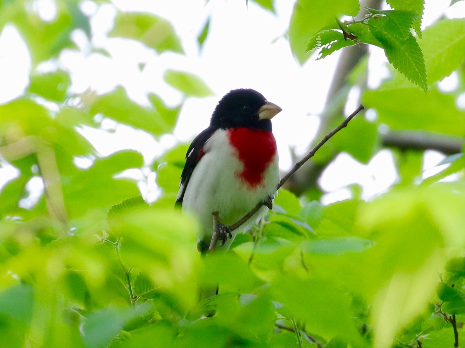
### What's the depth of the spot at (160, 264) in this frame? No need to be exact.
approx. 38cm

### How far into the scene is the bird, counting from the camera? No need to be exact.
approx. 72cm

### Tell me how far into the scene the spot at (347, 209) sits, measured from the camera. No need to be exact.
approx. 54cm

